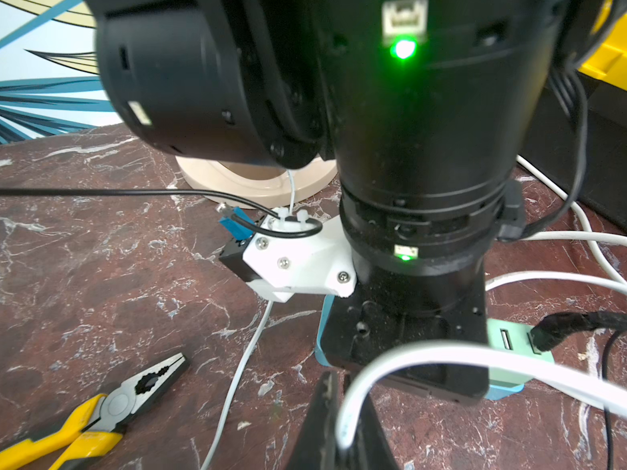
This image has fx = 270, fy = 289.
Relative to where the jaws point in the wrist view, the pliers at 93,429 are 0.098 metres down.
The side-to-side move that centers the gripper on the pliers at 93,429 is 0.159 metres left.
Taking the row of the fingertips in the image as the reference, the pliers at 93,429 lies below it.
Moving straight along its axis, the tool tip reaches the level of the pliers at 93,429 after 0.038 metres.
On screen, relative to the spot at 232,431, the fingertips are higher.
